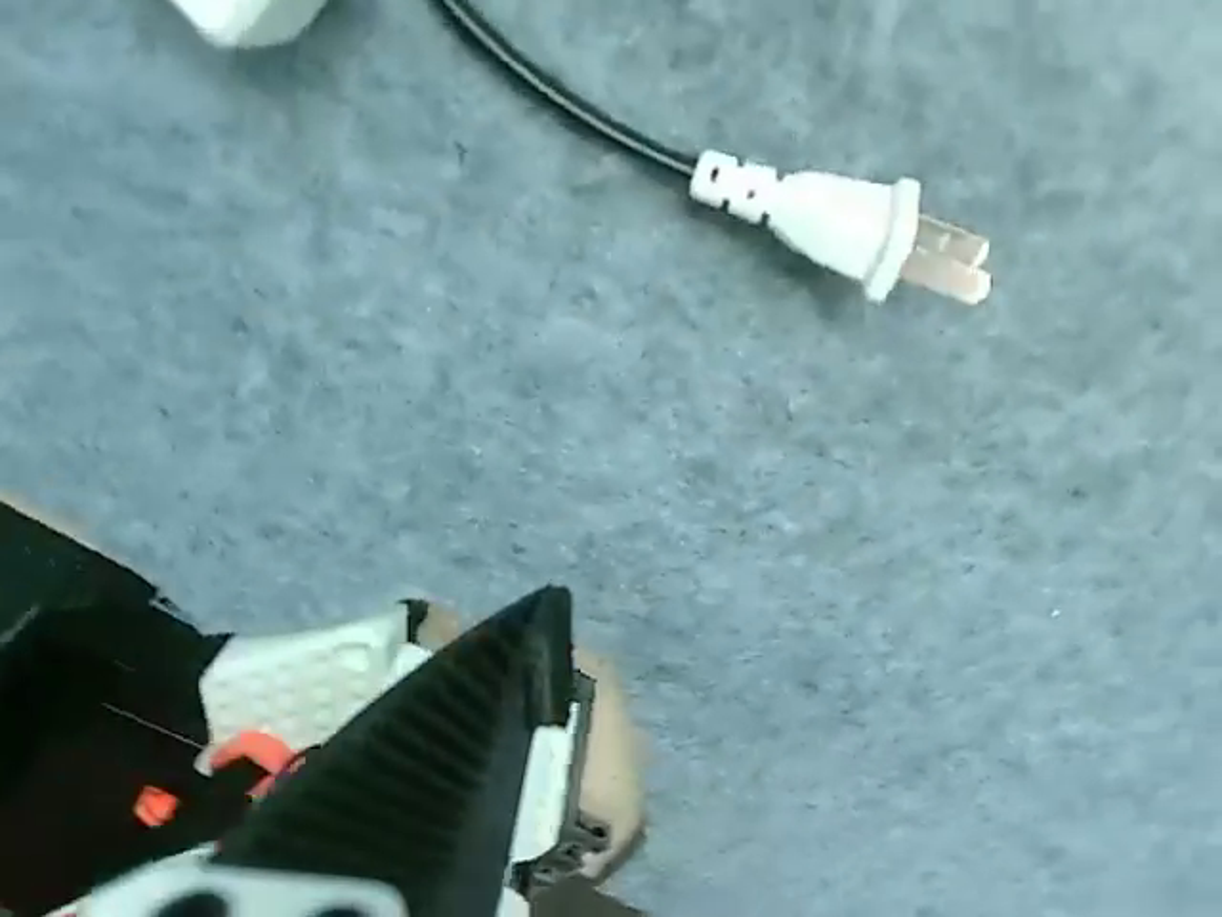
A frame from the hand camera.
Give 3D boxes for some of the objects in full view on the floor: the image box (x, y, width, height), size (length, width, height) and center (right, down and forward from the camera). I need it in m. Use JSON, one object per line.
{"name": "white plastic object", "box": [689, 151, 302, 153], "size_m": [0.056, 0.017, 0.020], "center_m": [0.042, -0.042, 0.149]}

